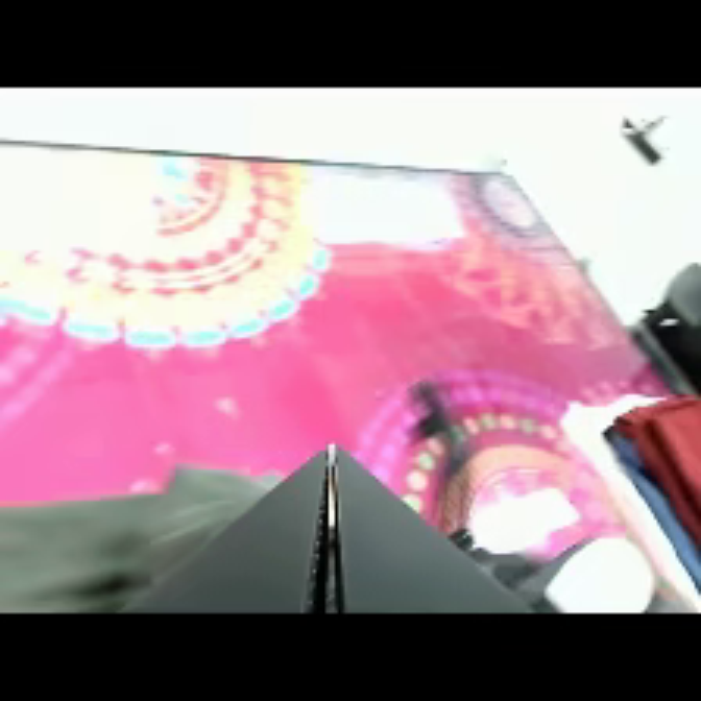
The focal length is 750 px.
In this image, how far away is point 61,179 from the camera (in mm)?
830

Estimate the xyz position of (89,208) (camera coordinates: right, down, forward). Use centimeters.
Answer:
(-26.1, -17.0, 82.4)

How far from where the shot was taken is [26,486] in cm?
61.2

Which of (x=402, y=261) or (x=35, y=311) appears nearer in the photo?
(x=35, y=311)

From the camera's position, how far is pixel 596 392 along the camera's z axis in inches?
41.55

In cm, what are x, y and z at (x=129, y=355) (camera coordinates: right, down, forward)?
(-19.2, -0.7, 73.4)

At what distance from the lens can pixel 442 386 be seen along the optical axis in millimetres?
918

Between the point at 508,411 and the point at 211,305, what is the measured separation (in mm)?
397

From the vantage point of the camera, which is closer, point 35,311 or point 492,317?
point 35,311

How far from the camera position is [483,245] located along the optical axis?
1147mm

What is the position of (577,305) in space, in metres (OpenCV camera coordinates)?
(0.389, -0.090, 1.169)

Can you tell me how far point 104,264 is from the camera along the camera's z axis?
2.581ft

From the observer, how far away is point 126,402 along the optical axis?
0.699m

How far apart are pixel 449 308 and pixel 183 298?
37.9 cm

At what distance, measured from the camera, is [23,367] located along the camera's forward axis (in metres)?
0.673

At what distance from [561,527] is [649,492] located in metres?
0.156

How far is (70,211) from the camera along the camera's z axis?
0.810 m

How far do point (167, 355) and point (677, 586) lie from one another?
65.6 cm

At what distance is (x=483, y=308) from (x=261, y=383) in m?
0.400

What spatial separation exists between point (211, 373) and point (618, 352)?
26.58 inches
